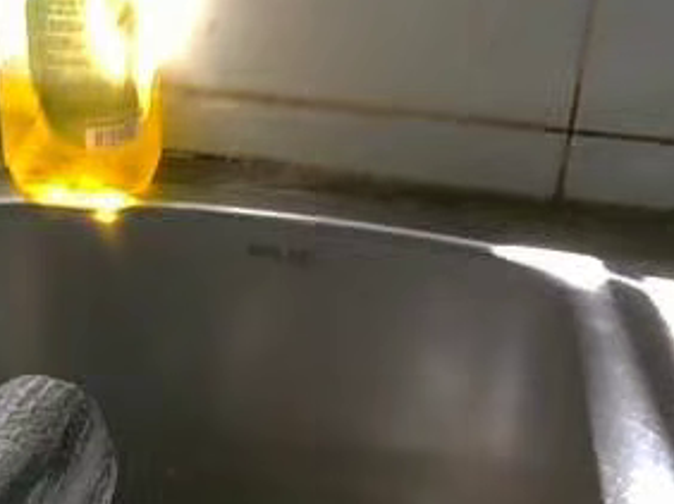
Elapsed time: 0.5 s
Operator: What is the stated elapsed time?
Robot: The stated elapsed time is 0.5 s.
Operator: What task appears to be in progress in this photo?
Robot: The specific task is not clear from this photo, although the gripper appears to be positioned over a sink.
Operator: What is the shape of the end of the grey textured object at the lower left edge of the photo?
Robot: Rounded
Operator: Camera distance of the yellow bottle at pixel (82, 89)? Answer in cm.
Robot: Maybe 42 cm.
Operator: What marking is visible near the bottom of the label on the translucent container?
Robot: A barcode is visible near the bottom of the label.
Operator: Who's closer to the camera, the point at (651, 318) or the point at (180, 108)?
Robot: Closer: the point at (651, 318)
